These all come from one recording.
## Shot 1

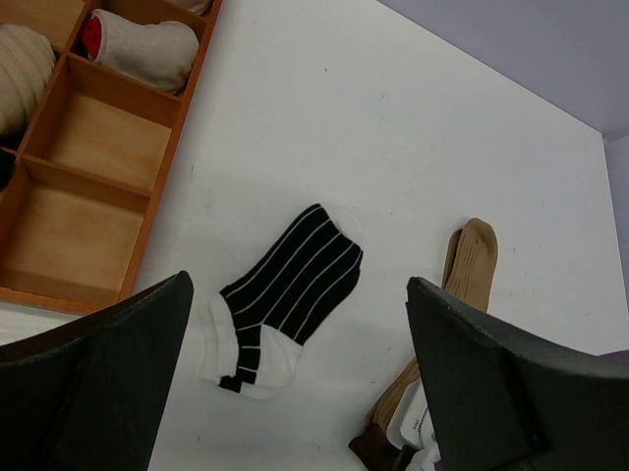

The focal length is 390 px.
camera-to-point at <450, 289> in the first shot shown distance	45 cm.
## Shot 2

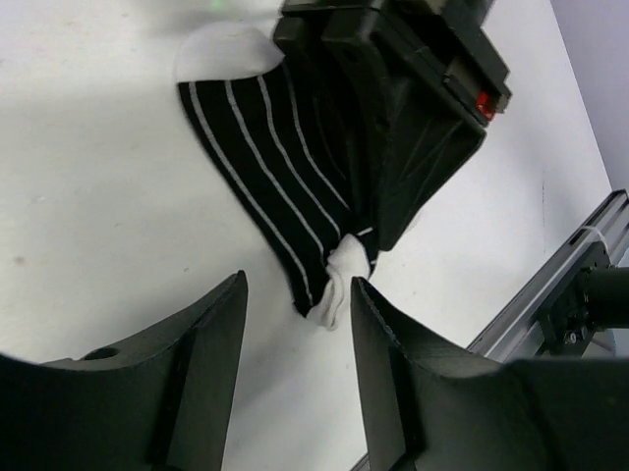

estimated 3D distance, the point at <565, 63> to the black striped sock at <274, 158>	55 cm.
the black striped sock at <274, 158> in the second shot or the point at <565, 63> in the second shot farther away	The point at <565, 63> in the second shot.
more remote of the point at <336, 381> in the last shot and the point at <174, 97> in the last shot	The point at <336, 381> in the last shot.
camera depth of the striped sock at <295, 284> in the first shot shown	35 cm.
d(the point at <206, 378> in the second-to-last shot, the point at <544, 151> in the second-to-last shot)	62 cm.
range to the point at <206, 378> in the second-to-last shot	31 cm.
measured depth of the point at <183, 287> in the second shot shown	17 cm.
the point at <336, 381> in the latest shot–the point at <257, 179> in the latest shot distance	12 cm.
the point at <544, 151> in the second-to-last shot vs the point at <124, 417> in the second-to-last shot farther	The point at <544, 151> in the second-to-last shot.
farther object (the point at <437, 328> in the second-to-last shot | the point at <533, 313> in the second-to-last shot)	The point at <533, 313> in the second-to-last shot.
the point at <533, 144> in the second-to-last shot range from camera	61 cm.
